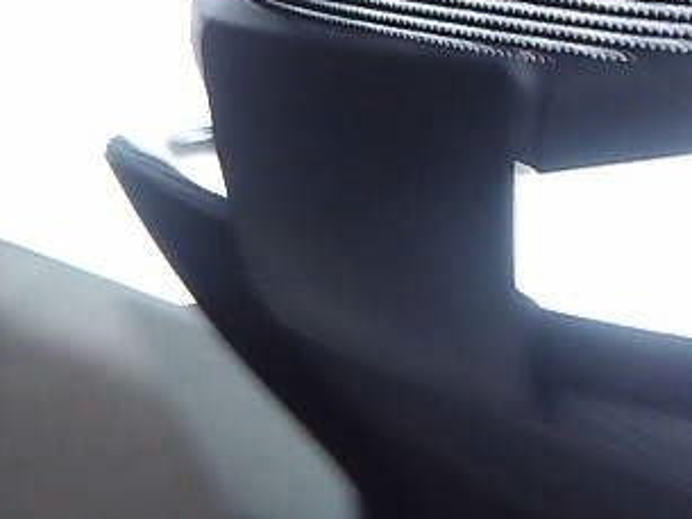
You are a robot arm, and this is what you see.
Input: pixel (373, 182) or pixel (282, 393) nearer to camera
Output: pixel (373, 182)
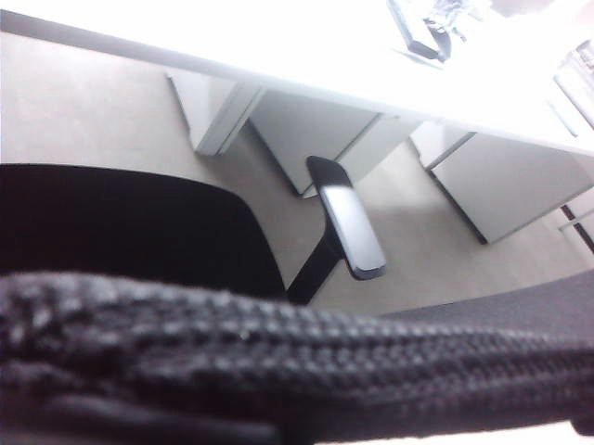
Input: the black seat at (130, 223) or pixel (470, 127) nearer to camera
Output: black seat at (130, 223)
